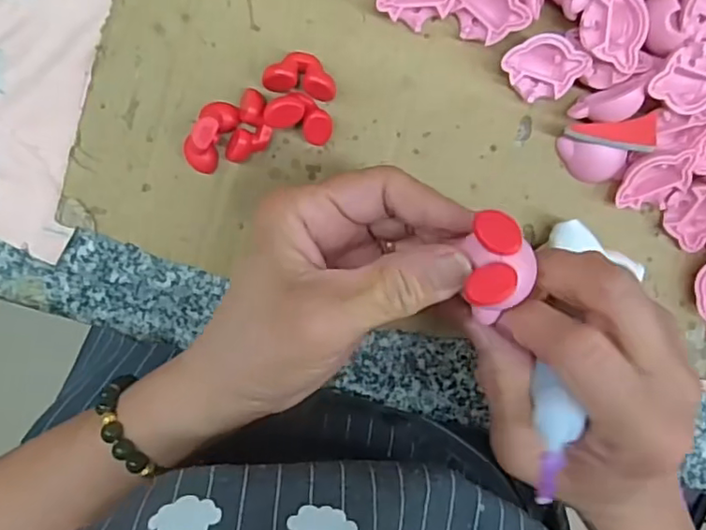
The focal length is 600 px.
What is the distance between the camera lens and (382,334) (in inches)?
11.38

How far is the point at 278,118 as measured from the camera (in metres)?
0.251

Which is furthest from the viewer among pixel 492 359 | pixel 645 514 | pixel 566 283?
pixel 645 514

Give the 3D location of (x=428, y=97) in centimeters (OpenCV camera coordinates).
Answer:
(3.5, -7.7, 27.5)

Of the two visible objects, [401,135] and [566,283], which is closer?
[566,283]

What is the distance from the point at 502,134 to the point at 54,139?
201 mm

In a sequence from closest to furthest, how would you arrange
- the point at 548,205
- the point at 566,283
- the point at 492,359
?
the point at 566,283 → the point at 492,359 → the point at 548,205

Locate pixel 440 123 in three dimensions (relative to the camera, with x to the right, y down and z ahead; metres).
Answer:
(0.041, -0.066, 0.278)

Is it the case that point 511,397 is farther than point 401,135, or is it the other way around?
point 401,135

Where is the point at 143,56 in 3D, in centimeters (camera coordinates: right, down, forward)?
(-9.0, -9.0, 25.6)

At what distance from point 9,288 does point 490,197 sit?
22.4 centimetres

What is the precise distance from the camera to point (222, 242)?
274 mm

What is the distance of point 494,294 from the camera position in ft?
0.633

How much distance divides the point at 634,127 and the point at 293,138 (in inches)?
6.06

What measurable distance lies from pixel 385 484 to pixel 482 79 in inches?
7.21

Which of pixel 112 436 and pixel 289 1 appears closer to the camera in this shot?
pixel 112 436

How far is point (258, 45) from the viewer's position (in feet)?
0.858

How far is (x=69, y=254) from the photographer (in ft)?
0.877

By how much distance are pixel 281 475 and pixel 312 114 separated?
0.482 ft

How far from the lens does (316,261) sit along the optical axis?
220 mm

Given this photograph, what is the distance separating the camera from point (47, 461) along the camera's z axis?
0.803 feet

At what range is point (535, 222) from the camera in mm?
289

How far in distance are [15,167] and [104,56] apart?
0.062 metres
